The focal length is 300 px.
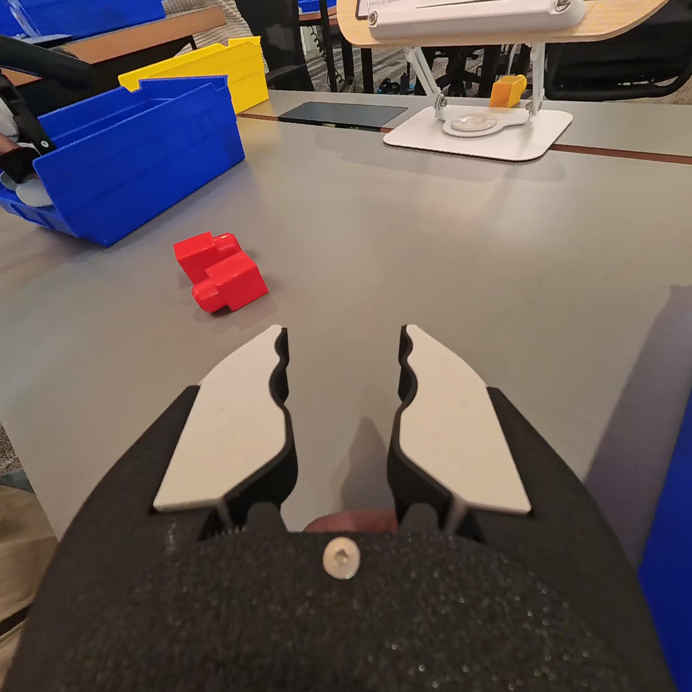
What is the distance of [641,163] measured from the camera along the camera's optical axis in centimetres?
32.9

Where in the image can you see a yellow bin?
[224, 68]

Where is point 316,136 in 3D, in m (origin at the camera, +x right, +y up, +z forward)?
(-0.050, 0.362, 0.526)

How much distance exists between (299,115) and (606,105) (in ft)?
1.682

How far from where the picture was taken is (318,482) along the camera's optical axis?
0.562ft

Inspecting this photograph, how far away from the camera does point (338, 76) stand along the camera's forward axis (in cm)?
286.1

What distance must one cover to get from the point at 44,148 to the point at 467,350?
473 mm

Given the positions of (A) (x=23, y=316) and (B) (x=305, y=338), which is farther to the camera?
(A) (x=23, y=316)

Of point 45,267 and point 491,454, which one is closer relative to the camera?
point 491,454

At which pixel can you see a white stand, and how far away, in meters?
(480, 134), 0.417 meters

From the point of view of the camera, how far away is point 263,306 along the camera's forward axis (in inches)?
10.70

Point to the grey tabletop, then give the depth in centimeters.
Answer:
(453, 243), 29.0 centimeters

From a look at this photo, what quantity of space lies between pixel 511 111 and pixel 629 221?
11.76 inches

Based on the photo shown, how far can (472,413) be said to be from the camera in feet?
0.268

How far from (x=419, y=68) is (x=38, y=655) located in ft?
1.853

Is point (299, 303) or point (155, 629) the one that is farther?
point (299, 303)

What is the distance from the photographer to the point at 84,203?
341mm

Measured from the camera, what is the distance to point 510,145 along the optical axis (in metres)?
0.392

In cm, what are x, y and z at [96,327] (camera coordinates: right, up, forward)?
(-23.7, 1.7, 28.6)

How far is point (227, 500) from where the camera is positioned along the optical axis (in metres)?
0.061
